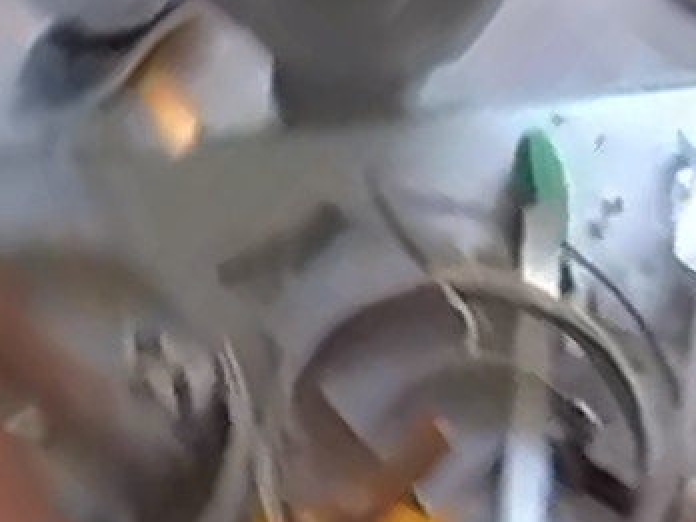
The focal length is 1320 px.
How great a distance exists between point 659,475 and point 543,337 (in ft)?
0.334

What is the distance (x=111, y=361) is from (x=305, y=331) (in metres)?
0.118

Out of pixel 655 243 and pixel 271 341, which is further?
pixel 655 243

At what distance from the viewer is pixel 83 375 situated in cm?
78.3

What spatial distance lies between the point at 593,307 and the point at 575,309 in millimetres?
15

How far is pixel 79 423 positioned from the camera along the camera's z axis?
77.2 centimetres

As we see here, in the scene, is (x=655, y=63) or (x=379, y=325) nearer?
(x=379, y=325)

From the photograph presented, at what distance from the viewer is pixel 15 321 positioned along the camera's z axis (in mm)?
800

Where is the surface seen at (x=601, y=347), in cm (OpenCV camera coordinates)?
(14.9, 5.1, 77.8)

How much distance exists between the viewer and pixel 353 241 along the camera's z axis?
793 mm

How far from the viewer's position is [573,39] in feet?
5.019

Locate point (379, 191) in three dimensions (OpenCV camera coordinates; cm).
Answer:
(1.9, -4.2, 80.5)

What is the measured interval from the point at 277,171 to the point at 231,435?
0.551ft

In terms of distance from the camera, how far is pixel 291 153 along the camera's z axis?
817 millimetres

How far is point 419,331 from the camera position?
0.769 m

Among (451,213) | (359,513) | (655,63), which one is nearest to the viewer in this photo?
(359,513)

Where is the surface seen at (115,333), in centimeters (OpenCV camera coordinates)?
(-14.0, 4.3, 79.0)

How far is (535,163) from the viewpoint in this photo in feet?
2.604

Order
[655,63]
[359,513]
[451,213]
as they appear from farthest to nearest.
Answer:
1. [655,63]
2. [451,213]
3. [359,513]

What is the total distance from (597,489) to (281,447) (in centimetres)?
28.1

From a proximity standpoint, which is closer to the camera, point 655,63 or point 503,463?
point 503,463

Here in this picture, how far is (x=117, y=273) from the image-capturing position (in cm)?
80.5

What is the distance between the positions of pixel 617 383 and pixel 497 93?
0.774 metres
